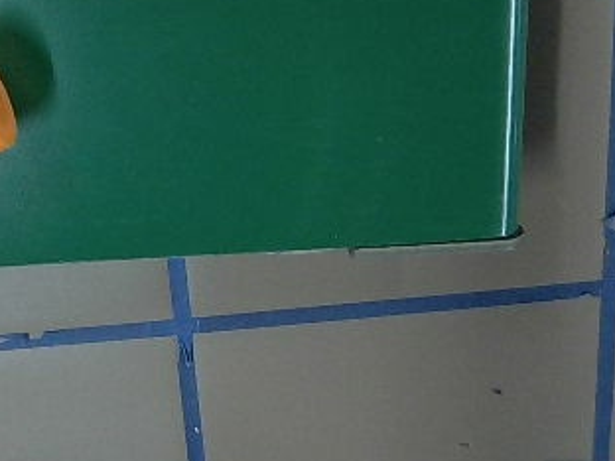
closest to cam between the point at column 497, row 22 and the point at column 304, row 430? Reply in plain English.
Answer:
Between the point at column 497, row 22 and the point at column 304, row 430, the one closer to the camera is the point at column 497, row 22.
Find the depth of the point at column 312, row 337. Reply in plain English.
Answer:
The distance between the lens and the point at column 312, row 337 is 53.0 centimeters.
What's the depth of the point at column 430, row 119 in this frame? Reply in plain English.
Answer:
The range from the camera to the point at column 430, row 119 is 41.2 centimeters.
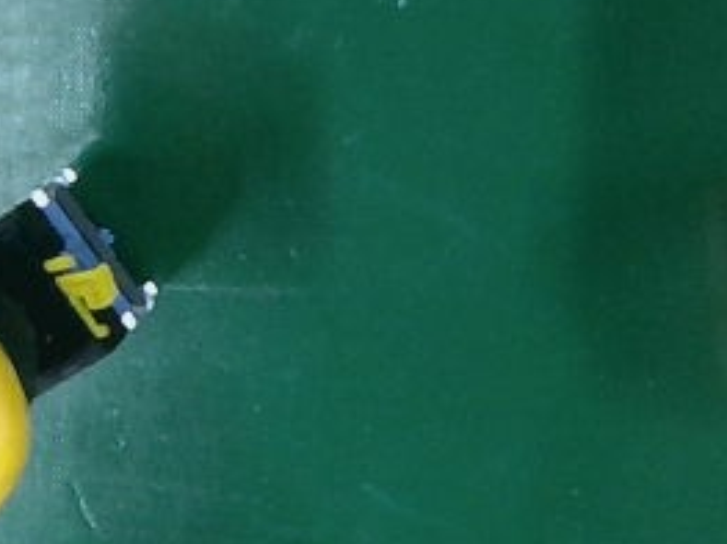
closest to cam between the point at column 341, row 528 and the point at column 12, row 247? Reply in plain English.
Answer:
Between the point at column 341, row 528 and the point at column 12, row 247, the one closer to the camera is the point at column 12, row 247.
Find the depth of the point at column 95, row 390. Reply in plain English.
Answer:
The distance between the lens and the point at column 95, row 390 is 25.5 centimeters.
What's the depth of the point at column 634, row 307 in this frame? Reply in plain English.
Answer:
The range from the camera to the point at column 634, row 307 is 24.3 centimeters.
